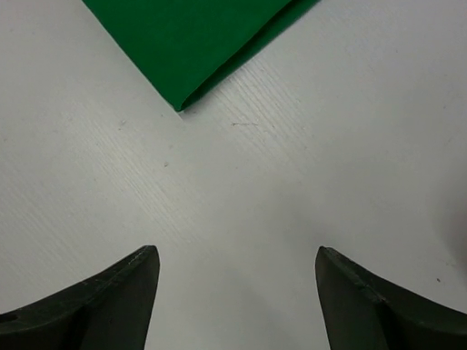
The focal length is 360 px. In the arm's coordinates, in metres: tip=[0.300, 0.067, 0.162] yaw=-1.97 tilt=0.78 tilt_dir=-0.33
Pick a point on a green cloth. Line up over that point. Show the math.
Green cloth: pixel (187, 36)
Spot straight below the gripper: (251, 213)
Error right in the picture ≈ -0.052 m
Error up in the picture ≈ 0.147 m
Picture right, in the arm's axes = (cos(yaw), sin(yaw)) = (cos(-1.97), sin(-1.97)) = (-0.389, -0.921)
Picture up, in the arm's axes = (-sin(yaw), cos(yaw)) = (0.921, -0.389)
Move = error right × picture right + error up × picture up = -0.052 × (-0.389, -0.921) + 0.147 × (0.921, -0.389) = (0.156, -0.009) m
Goal = tip + move = (0.300, 0.067) + (0.156, -0.009) = (0.456, 0.058) m
Length of the move = √(0.156² + (-0.009)²) = 0.156 m
Lined up to begin with (within 0.02 m)? 0.156 ≥ 0.02, so no
